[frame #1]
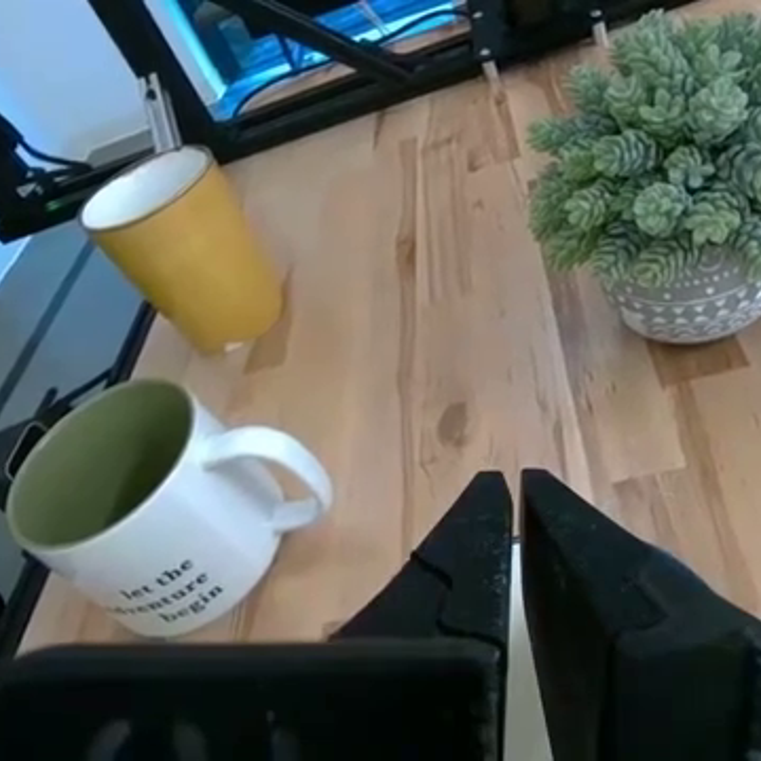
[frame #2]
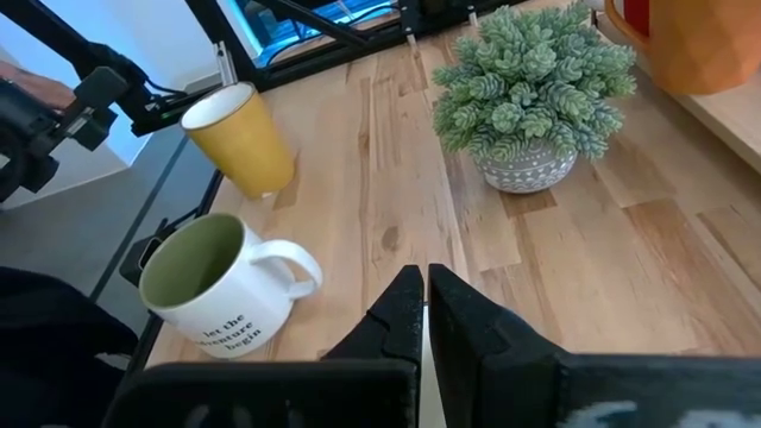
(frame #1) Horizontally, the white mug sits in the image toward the left.
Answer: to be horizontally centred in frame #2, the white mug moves right.
